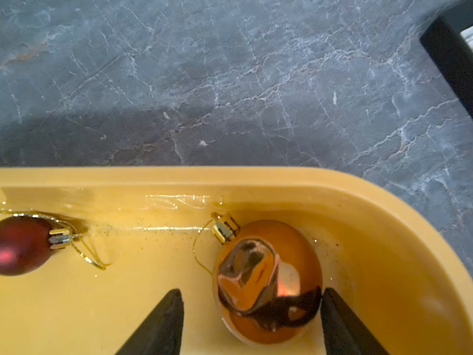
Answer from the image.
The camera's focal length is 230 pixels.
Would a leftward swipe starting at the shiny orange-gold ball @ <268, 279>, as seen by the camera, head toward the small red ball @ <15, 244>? yes
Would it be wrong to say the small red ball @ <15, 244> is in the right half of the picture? yes
